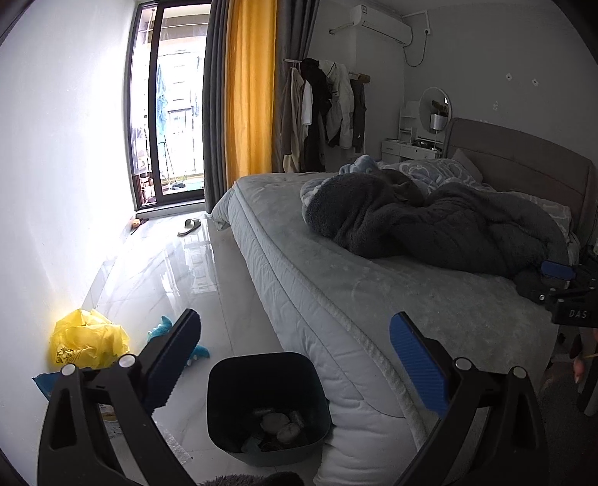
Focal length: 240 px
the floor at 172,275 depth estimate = 116.8 cm
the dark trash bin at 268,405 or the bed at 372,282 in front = the bed
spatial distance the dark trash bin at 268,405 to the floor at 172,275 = 91.6 cm
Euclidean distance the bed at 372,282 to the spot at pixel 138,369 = 42.1 cm
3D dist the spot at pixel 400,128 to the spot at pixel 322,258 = 267.4 cm
